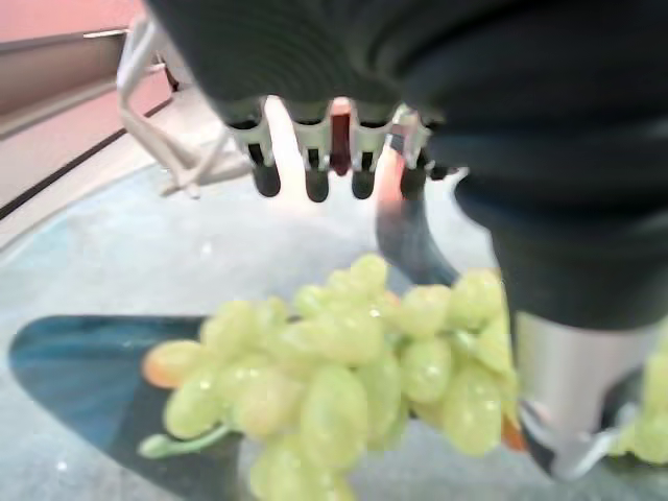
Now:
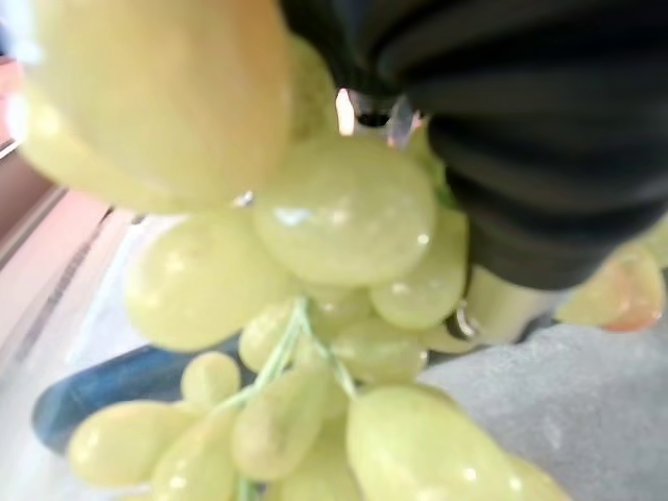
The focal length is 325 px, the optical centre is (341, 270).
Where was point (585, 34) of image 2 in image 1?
on the gripper
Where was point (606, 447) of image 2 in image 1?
out of view
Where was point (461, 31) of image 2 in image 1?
on the gripper
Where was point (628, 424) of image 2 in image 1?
out of view
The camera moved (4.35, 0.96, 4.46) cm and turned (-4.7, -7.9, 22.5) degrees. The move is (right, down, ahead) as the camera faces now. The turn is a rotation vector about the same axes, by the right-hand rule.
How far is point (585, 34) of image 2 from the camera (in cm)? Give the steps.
Same point in image 1: it moves with the camera, so can't triangulate
Estimated depth ≈ 3.7 cm
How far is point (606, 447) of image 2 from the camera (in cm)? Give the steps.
Same point in image 1: out of view, so can't triangulate
Estimated depth ≈ 37.6 cm
